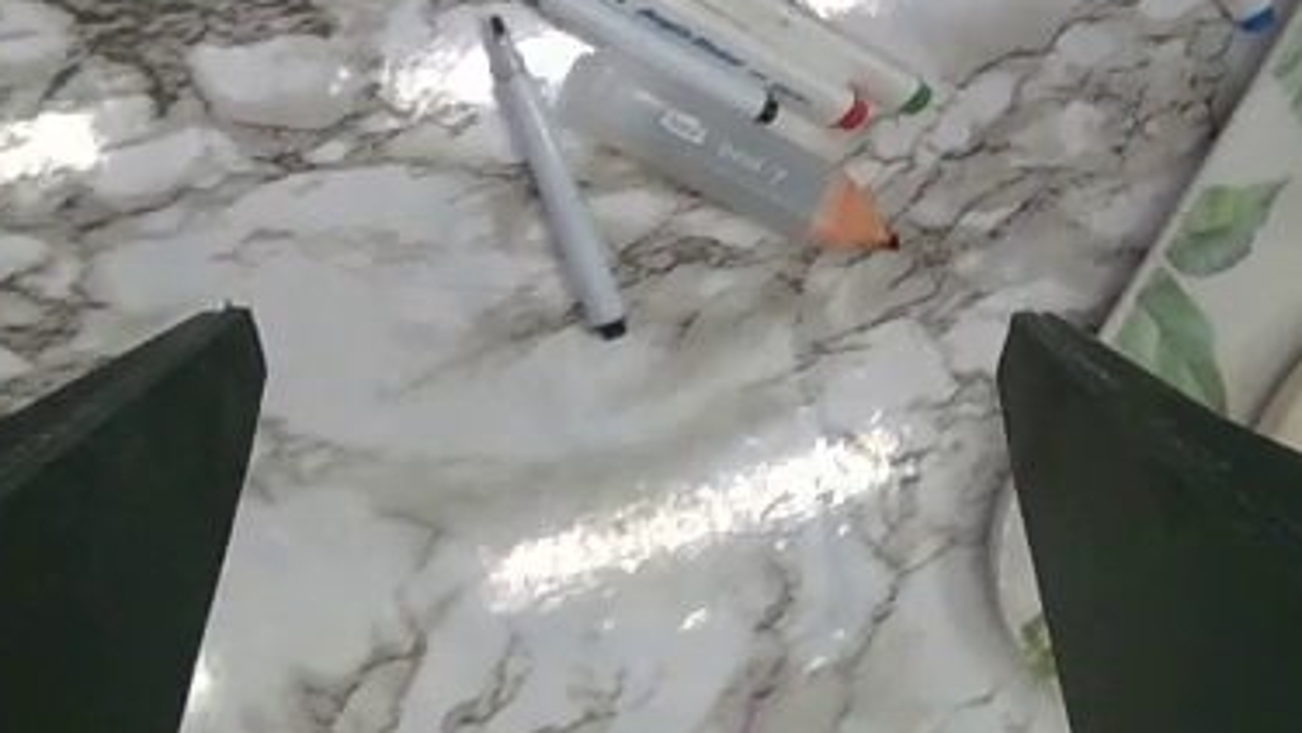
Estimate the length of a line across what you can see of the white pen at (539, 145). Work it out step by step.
True span: about 8.7 cm
Edges: (489, 18), (615, 334)
Apparent span = sqrt((615 - 489)^2 + (334 - 18)^2) = 340 px
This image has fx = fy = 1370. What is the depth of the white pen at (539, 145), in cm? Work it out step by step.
Depth = focal length * true span / apparent span = 1370 * 8.7 / 340 = 35.1 cm
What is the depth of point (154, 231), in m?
0.32
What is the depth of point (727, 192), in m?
0.36
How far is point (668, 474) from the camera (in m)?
0.36
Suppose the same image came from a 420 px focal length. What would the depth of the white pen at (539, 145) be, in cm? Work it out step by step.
Depth = focal length * true span / apparent span = 420 * 8.7 / 340 = 10.7 cm
